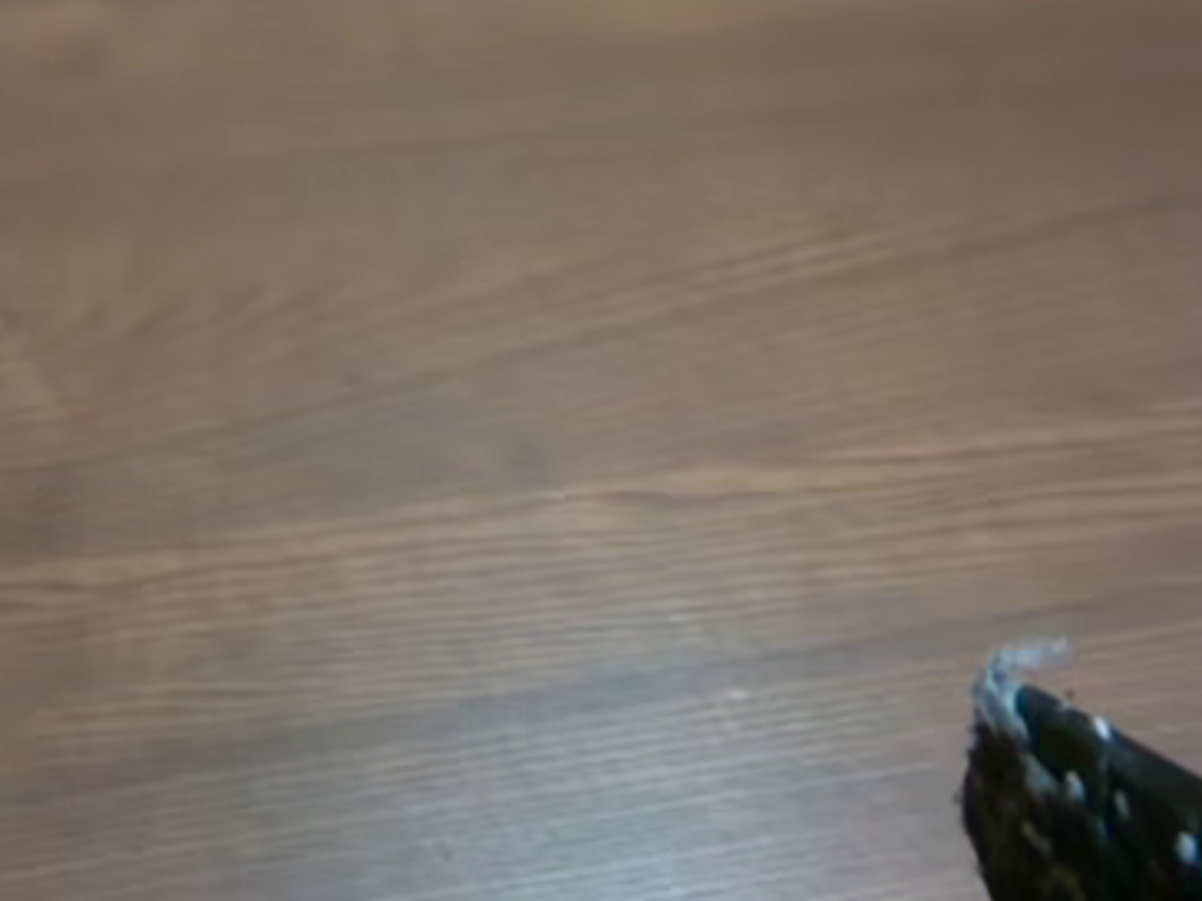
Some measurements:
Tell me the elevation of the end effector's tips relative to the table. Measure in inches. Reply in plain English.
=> The drop is 8.4 inches.
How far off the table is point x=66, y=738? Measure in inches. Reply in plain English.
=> It's 0.0 inches up.
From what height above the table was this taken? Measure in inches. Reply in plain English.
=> It's 12.0 inches up.
